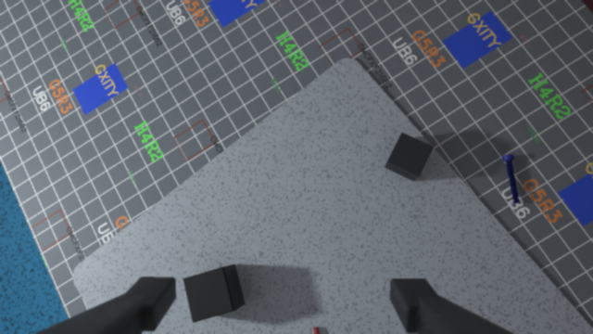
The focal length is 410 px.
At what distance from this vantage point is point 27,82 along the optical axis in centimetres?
44.6

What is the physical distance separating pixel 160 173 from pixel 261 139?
0.107 metres

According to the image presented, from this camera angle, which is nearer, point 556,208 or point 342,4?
point 556,208

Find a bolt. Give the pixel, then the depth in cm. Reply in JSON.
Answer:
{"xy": [511, 176], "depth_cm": 35.7}

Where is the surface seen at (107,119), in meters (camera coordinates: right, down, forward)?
(-0.195, -0.049, 0.426)

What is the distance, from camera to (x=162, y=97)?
42.1 centimetres

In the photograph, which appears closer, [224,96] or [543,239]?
[543,239]

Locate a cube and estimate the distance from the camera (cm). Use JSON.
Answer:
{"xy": [213, 292], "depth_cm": 34.2}

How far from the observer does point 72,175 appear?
42.0 centimetres

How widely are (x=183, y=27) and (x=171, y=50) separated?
0.091 feet

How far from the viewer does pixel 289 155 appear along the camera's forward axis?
39.1 centimetres

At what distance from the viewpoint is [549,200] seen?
356 millimetres

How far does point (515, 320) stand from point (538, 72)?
0.718 ft

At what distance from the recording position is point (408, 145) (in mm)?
349

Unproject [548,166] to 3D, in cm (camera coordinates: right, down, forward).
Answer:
(22.1, 0.0, 36.1)

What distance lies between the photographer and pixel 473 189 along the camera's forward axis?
0.366 meters

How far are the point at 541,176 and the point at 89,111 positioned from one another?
17.36 inches

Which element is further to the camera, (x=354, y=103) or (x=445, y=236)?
(x=354, y=103)

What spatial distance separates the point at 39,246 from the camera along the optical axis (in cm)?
41.2
